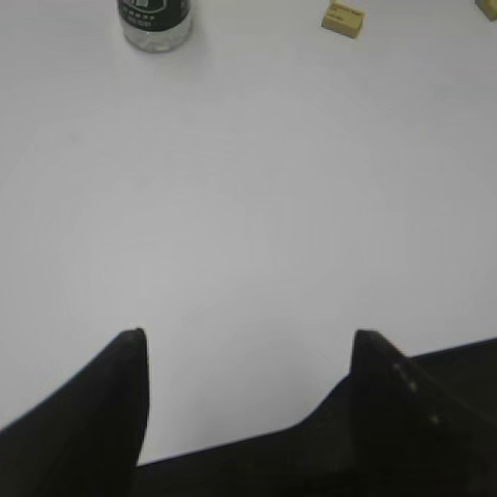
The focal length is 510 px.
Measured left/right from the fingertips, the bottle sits 6.8 centimetres left.
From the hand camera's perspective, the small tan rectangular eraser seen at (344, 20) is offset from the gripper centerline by 8.6 centimetres up.
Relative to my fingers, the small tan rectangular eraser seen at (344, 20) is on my right.
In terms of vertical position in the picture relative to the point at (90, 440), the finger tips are further up.
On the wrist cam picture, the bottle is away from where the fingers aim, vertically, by 8.1 centimetres up.
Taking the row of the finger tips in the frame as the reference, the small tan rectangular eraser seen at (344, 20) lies above it.
